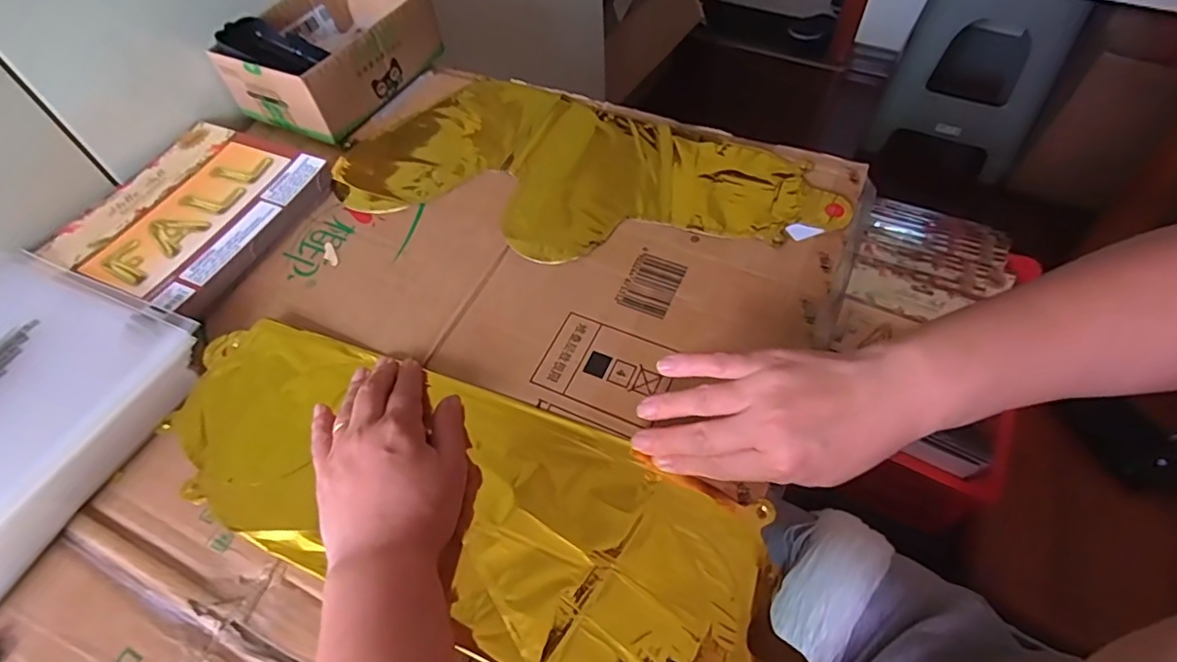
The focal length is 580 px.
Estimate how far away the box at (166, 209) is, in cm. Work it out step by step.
Edges: (36, 254), (327, 164)
Actual size ≈ 26.6 cm
Size in pixels = sqrt((327 - 36)^2 + (254 - 164)^2) = 305 px
Depth = focal length * actual size / size in pixels = 580 * 26.6 / 305 = 50.6 cm
